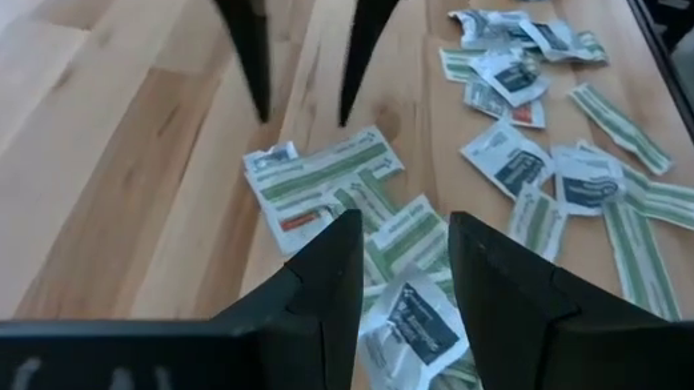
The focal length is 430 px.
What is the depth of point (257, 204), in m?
0.229
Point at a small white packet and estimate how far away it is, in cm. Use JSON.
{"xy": [509, 157], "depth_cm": 28.4}
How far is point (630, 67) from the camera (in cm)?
38.1
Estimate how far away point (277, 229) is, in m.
0.223
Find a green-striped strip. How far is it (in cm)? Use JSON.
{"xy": [344, 167], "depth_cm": 25.2}
